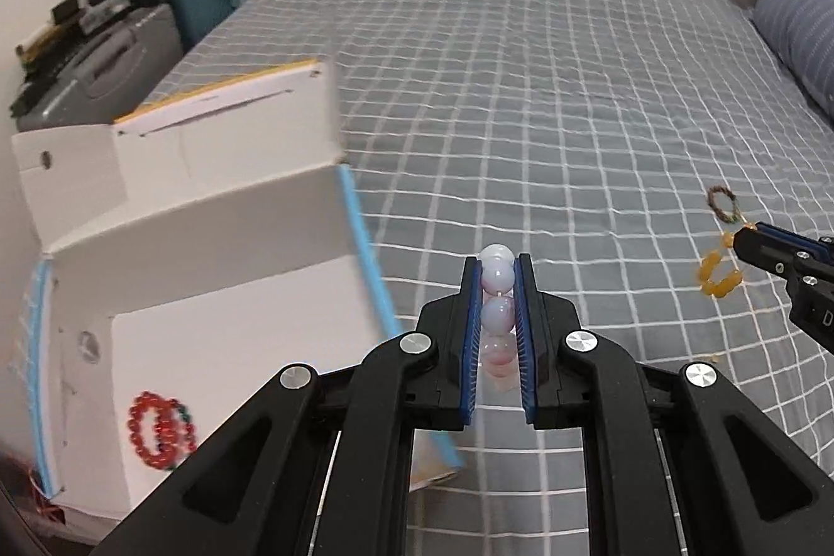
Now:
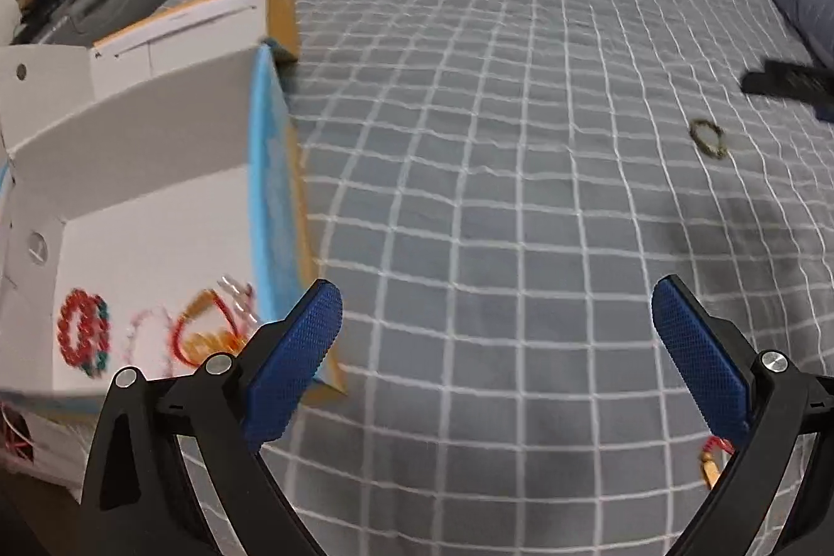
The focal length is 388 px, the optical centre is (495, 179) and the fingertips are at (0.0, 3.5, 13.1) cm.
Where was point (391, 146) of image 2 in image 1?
[458, 243]
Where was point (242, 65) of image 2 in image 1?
[325, 184]
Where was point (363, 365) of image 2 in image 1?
[471, 444]
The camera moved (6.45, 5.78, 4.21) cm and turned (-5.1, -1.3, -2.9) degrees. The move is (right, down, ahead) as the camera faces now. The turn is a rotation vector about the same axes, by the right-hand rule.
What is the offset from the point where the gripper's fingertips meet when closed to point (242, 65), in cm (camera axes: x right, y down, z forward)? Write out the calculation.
In image 1: (325, 184)
Lens distortion: too large to triangulate
Depth by eye ≈ 24.1 cm
Right of the camera ≈ -19.4 cm
Down from the camera ≈ -8.7 cm
Offset = (right, down, depth) - fingertips = (-19.4, -8.7, 24.1) - (0.0, 3.5, 13.1) = (-19.4, -12.2, 11.0) cm
If I closed now, would that point be between the fingertips? no
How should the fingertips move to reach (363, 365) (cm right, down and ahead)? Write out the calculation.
In image 1: (471, 444)
Lens distortion: too large to triangulate
Depth by eye ≈ 22.2 cm
Right of the camera ≈ -8.6 cm
Down from the camera ≈ 12.1 cm
Offset = (right, down, depth) - fingertips = (-8.6, 12.1, 22.2) - (0.0, 3.5, 13.1) = (-8.6, 8.6, 9.1) cm
If I closed now, would that point be between the fingertips? no
